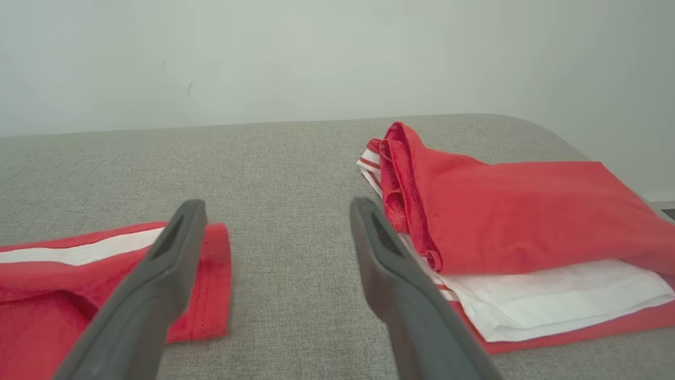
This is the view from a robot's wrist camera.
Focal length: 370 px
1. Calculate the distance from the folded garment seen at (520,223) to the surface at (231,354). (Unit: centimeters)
19.5 centimeters
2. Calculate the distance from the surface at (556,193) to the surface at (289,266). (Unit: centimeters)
19.0 centimeters
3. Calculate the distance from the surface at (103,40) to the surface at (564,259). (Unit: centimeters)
60.9 centimeters
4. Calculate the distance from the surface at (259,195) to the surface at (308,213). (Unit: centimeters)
4.8 centimeters
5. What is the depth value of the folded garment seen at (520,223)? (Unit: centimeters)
24.7 centimeters
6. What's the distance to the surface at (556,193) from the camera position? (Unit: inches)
10.5 inches
